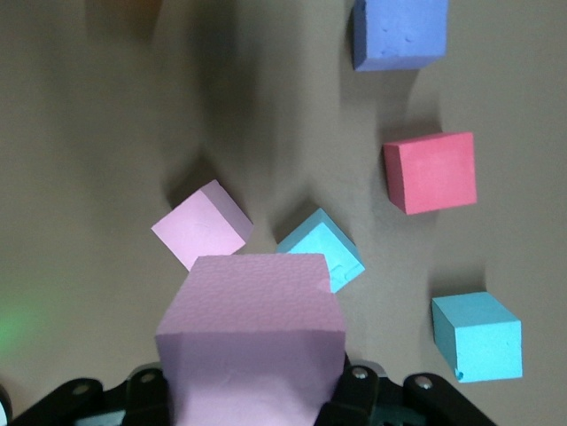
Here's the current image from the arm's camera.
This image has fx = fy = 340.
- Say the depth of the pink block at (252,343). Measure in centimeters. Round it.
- About 11 cm from the camera.
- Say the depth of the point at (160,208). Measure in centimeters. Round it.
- About 36 cm from the camera.
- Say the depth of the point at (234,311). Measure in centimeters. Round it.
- About 12 cm from the camera.
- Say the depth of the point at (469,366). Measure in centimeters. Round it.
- About 32 cm from the camera.
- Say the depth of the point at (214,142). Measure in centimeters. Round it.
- About 34 cm from the camera.
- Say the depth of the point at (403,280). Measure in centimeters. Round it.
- About 37 cm from the camera.
